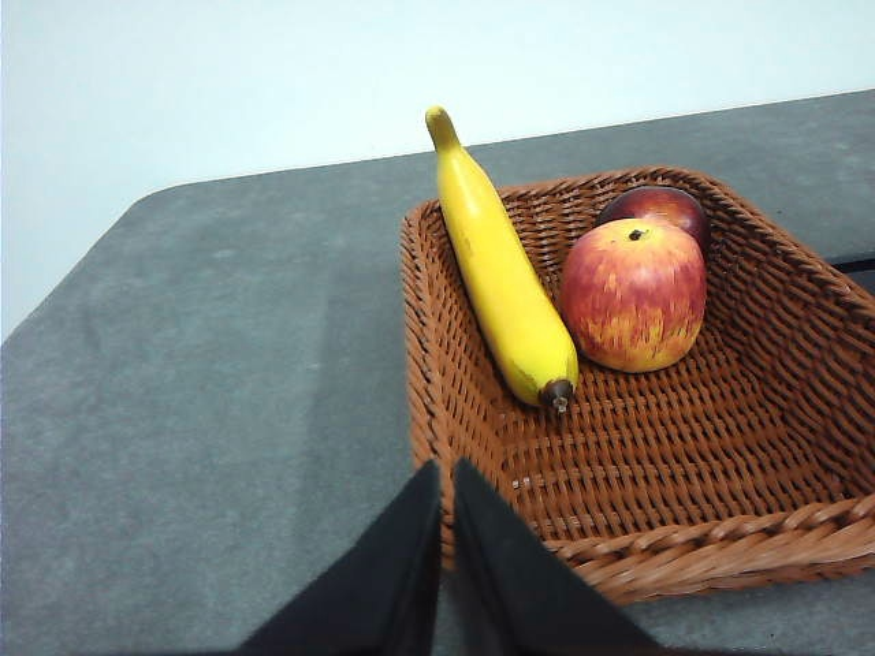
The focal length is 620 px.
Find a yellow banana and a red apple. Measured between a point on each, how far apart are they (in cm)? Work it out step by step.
Yellow banana: pixel (527, 335), depth ≈ 28.4 cm
Red apple: pixel (633, 274), depth ≈ 28.2 cm
Gap in the image plane ≈ 5.6 cm
Depth gap = 28.4 - 28.2 = 0.2 cm
Straight-line distance = √(gap in the image plane² + depth gap²) = √(5.6² + 0.2²) = 5.6 cm
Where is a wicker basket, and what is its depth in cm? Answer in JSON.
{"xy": [718, 470], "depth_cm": 25.9}
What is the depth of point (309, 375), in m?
0.363
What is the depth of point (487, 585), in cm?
8.3
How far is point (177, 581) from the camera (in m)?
0.252
